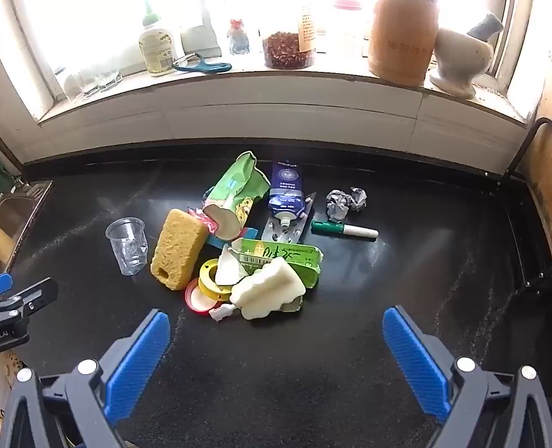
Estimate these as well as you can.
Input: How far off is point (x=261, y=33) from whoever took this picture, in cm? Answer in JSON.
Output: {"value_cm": 32.3}
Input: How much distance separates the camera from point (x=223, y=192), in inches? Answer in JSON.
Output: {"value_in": 13.5}
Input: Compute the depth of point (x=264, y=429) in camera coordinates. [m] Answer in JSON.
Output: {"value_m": 0.242}
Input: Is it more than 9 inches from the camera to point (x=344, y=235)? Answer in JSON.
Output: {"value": true}
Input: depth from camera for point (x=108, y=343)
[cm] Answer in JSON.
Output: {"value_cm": 30.9}
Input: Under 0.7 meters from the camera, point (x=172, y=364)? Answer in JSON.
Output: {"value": true}
